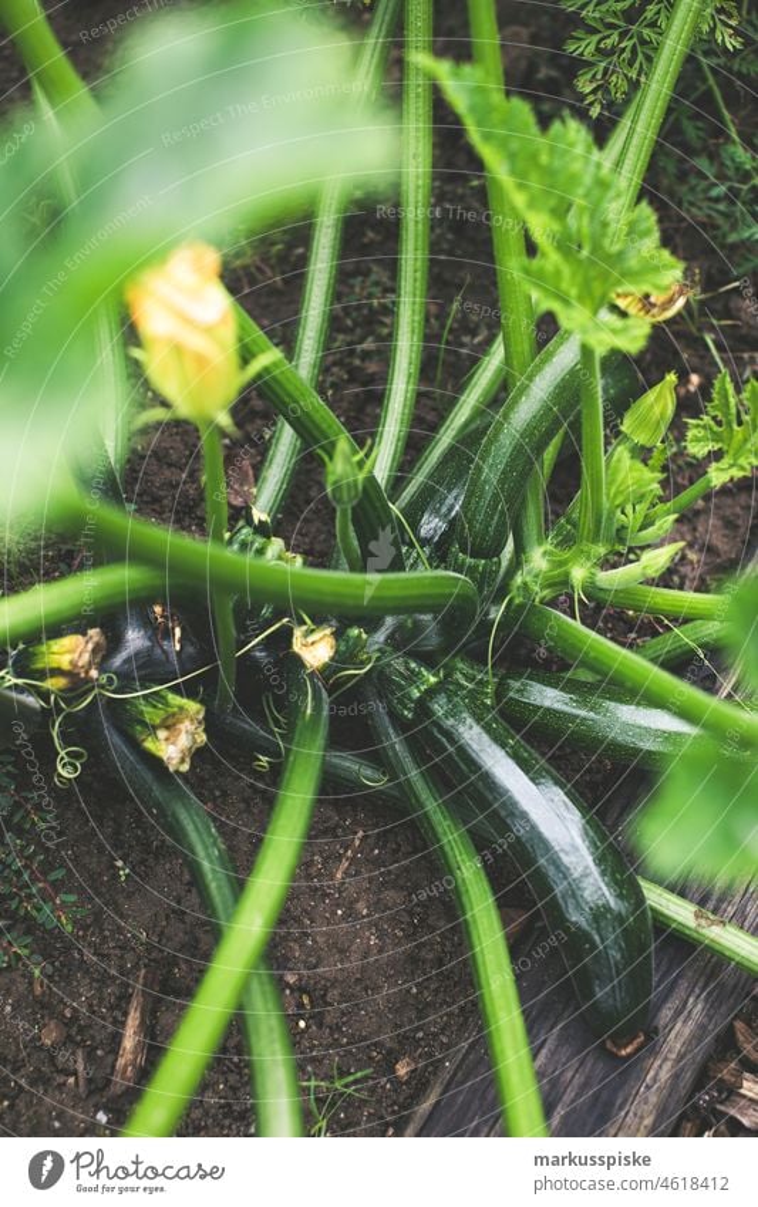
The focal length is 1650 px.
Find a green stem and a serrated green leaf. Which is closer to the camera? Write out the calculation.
Green stem: pixel (243, 919), depth ≈ 70.3 cm
Serrated green leaf: pixel (565, 211), depth ≈ 61.4 cm
Compare the depths: 61.4 < 70.3
Closer to the camera: serrated green leaf
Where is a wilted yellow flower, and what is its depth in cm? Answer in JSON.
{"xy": [188, 333], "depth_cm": 59.3}
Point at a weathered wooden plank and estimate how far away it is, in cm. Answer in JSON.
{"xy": [588, 1064], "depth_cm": 77.4}
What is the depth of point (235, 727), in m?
0.805
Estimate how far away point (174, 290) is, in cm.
59.3
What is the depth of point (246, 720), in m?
0.805
